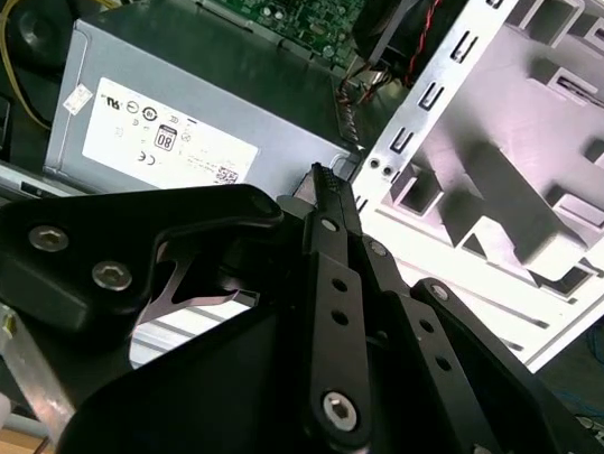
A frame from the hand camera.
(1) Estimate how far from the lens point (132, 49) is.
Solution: Point (132, 49) has a depth from the camera of 18.9 cm.
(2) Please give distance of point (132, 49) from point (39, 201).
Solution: Point (132, 49) and point (39, 201) sit about 13.2 cm from each other.
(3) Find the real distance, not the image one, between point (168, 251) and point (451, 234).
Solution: From point (168, 251) to point (451, 234) it is 33.3 cm.
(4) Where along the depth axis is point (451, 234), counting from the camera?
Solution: The camera is separated from point (451, 234) by 38.7 cm.
